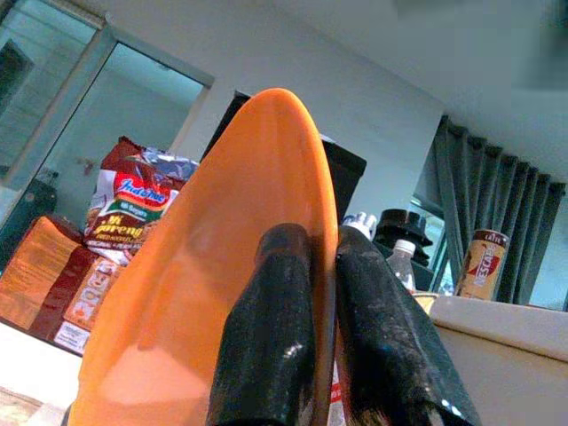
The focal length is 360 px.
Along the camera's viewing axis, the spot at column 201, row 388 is 15.3 centimetres out.
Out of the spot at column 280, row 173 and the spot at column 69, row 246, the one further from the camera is the spot at column 69, row 246.
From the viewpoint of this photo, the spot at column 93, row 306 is 40.4 centimetres away.
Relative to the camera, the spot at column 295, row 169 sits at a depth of 12.5 centimetres.
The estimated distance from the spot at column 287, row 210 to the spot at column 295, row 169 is 1.5 centimetres.
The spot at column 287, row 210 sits 13.1 centimetres from the camera.
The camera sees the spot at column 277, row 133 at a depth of 14.0 centimetres.
